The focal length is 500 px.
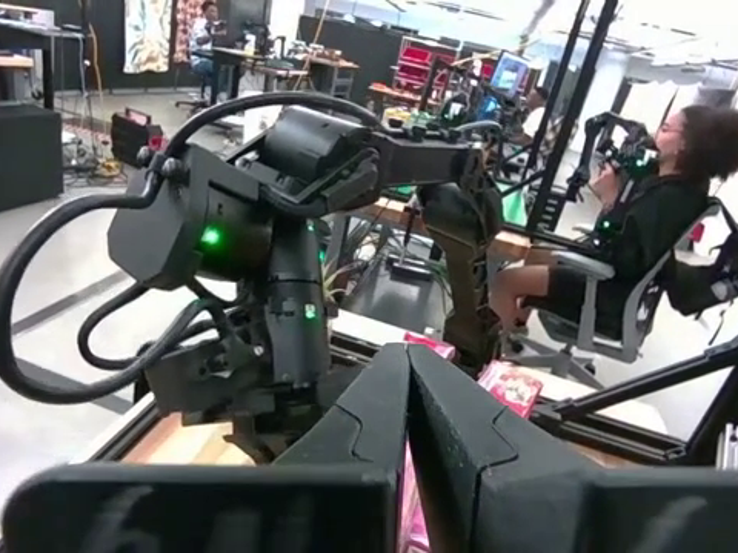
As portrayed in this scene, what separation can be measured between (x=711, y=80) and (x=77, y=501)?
5573 millimetres

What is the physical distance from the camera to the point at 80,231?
3258 mm

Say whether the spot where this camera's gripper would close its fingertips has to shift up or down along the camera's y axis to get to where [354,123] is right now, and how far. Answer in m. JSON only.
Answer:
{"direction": "up", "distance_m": 0.118}

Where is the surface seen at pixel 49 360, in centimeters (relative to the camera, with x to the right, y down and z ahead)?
(-137.5, 36.1, 211.3)

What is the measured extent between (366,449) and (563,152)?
189.0 centimetres

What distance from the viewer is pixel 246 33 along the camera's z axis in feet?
17.797

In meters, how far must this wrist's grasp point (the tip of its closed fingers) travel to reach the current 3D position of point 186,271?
0.189

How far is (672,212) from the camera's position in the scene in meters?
1.764

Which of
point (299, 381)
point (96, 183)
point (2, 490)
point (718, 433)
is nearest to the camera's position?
point (299, 381)

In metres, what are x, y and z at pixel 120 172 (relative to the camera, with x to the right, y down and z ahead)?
(-2.126, -0.888, 4.228)

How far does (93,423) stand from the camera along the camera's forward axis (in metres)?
1.840

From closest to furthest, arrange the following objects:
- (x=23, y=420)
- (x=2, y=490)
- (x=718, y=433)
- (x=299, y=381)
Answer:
1. (x=299, y=381)
2. (x=718, y=433)
3. (x=2, y=490)
4. (x=23, y=420)

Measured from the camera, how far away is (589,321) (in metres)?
1.890

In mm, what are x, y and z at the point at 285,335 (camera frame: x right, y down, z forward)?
(-49, 34, 290)

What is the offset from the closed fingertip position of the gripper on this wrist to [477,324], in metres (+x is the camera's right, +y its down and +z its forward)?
(0.139, 0.046, 0.572)

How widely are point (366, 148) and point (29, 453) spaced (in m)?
1.902

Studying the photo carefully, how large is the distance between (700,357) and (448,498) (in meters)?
0.758

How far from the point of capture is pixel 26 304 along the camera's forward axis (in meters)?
2.431

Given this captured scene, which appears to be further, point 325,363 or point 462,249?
point 462,249

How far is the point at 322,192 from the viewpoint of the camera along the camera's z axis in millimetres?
296

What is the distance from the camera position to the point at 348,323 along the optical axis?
92.8 cm

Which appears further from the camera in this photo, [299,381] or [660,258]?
[660,258]

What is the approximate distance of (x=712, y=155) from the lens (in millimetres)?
1728

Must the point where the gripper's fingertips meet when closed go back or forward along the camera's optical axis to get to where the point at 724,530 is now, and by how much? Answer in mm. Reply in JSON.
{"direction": "back", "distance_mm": 73}

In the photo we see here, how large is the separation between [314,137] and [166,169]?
0.304 ft

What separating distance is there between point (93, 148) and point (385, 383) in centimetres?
507.8

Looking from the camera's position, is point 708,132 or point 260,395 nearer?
point 260,395
